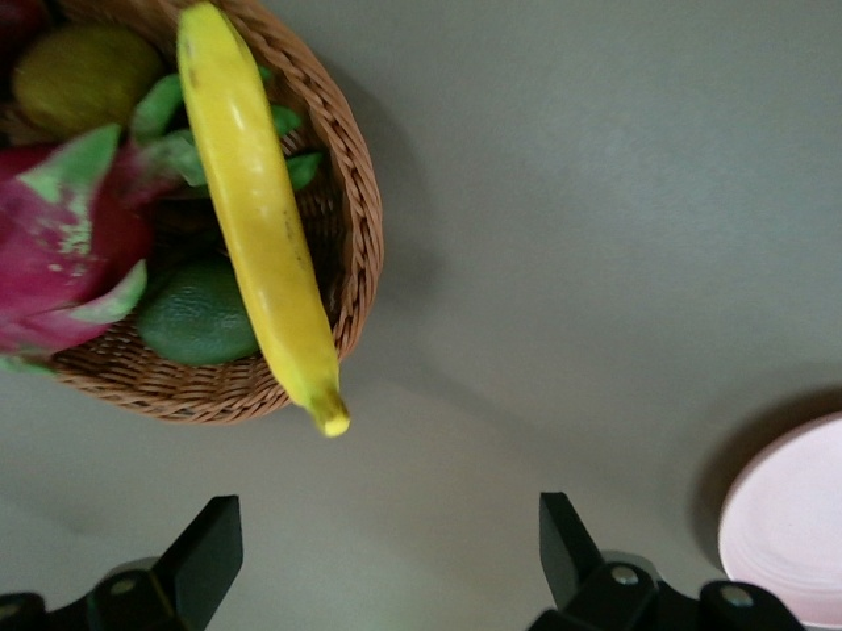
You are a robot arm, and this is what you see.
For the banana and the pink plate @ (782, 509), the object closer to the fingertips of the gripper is the banana.
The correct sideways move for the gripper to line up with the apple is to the left.
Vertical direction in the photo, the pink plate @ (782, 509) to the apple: up.
